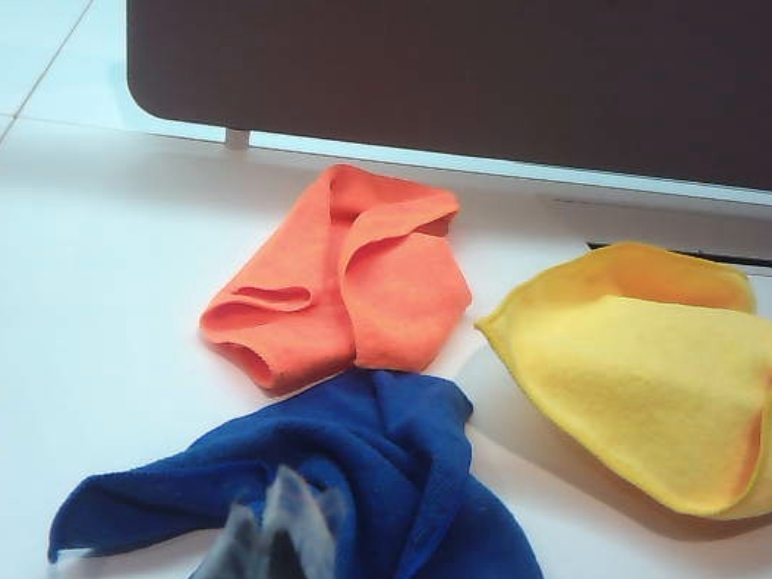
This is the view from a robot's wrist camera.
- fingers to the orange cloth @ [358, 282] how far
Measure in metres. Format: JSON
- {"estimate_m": 0.360}
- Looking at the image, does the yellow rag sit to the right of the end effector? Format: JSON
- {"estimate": true}
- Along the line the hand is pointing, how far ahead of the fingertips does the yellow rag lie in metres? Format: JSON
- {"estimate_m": 0.254}
